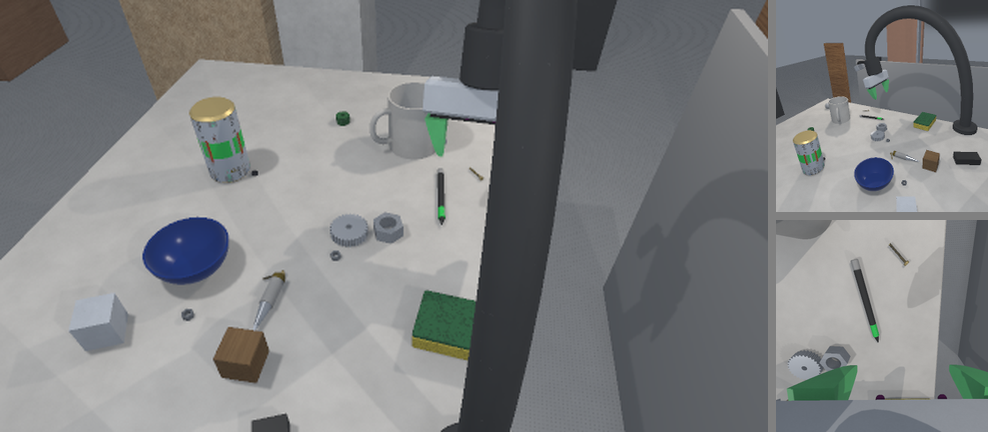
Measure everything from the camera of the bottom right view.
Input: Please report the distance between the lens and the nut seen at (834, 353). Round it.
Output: 9 inches
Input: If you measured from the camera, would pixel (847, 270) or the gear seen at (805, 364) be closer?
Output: Pixel (847, 270)
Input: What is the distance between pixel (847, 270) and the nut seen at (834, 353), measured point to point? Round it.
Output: 5 inches
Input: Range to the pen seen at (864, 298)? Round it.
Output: 8 inches
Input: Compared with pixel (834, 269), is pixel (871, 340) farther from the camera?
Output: Yes
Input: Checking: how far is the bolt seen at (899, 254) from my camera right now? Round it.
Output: 7 inches
